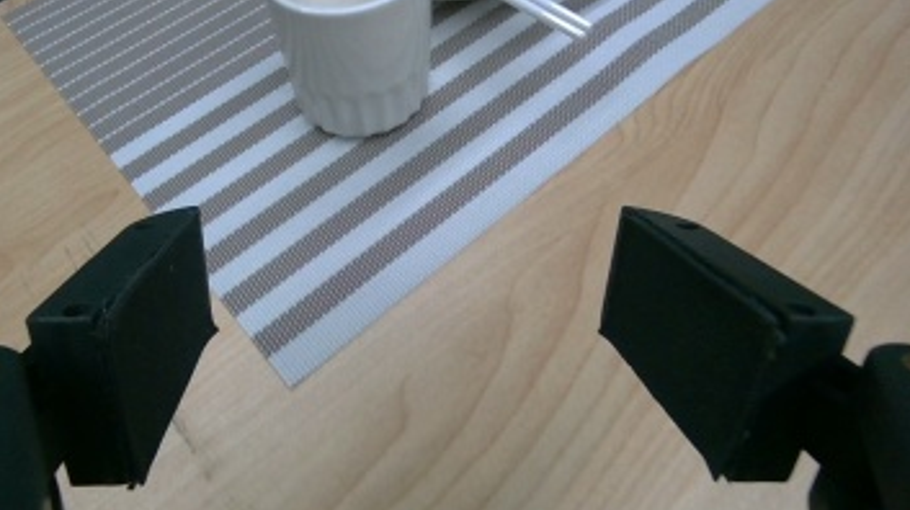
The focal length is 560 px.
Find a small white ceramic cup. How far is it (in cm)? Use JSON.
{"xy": [341, 60], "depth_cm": 21.3}
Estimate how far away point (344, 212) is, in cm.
23.6
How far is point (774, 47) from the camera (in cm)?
26.0
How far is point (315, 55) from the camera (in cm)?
21.3
